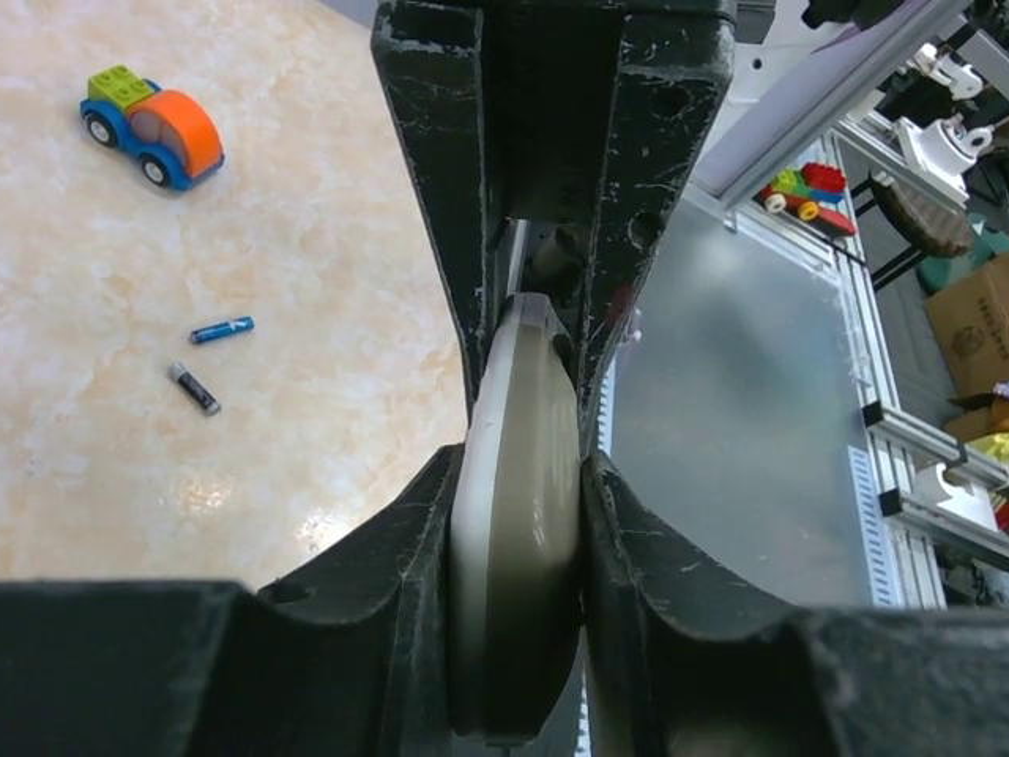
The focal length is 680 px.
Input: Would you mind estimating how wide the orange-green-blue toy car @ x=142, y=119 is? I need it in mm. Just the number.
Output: 61
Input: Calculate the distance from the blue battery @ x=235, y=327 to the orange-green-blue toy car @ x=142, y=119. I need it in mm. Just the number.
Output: 171
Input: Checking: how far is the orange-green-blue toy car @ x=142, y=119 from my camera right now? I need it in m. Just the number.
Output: 0.502
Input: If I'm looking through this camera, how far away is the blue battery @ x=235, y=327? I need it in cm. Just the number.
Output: 50.0
